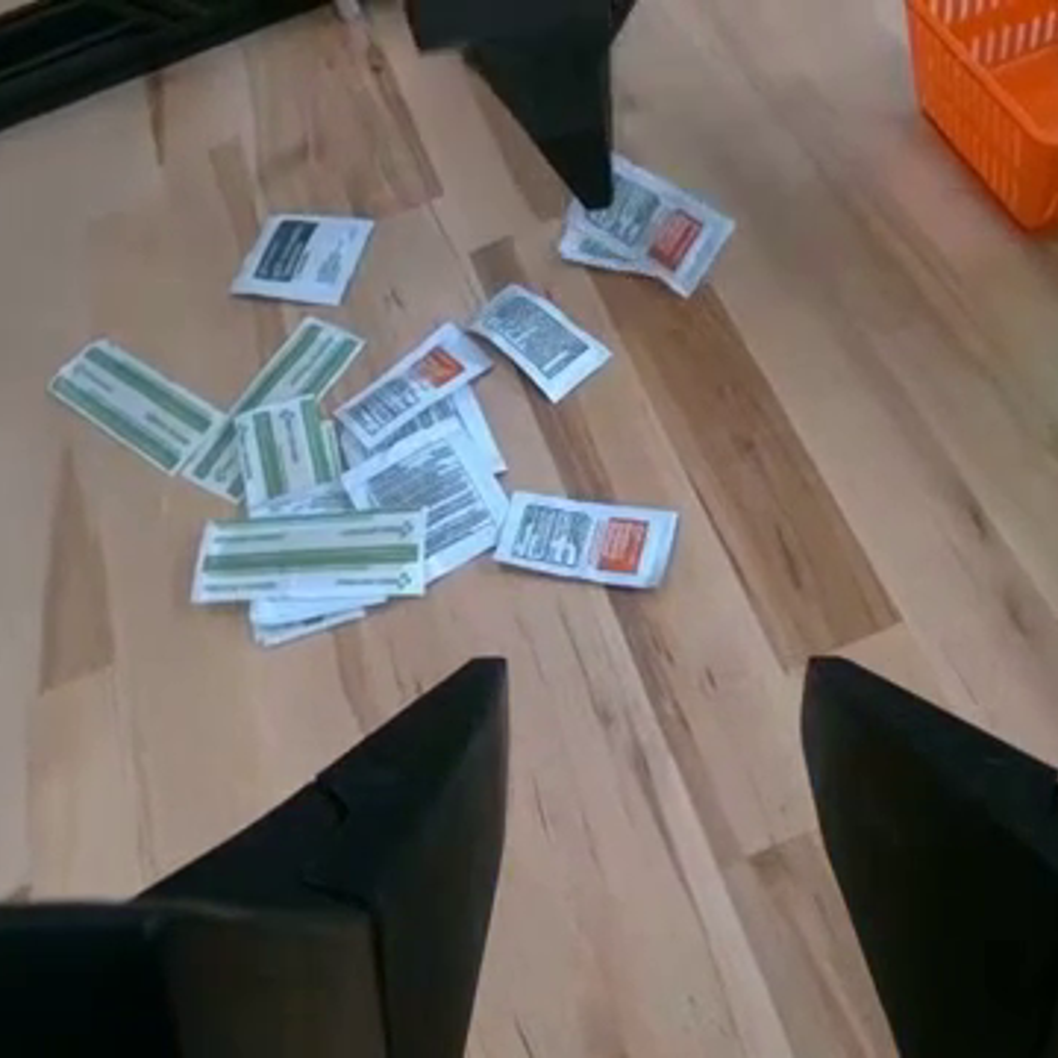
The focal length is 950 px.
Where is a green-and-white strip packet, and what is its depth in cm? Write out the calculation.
Location: (160, 421)
Opposite edges: (112, 436), (156, 370)
Apparent span = √((156 - 112)² + (436 - 370)²) = 79 px
Real span ≈ 3.5 cm
Distance = focal length × real span / apparent span = 950 × 3.5 / 79 = 42.1 cm
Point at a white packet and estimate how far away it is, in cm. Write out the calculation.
Location: (592, 542)
Opposite edges: (502, 525), (668, 553)
Apparent span = √((668 - 502)² + (553 - 525)²) = 168 px
Real span ≈ 6.2 cm
Distance = focal length × real span / apparent span = 950 × 6.2 / 168 = 35.1 cm
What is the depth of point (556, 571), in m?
0.342
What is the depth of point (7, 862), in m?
0.327
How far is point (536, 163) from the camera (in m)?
0.441
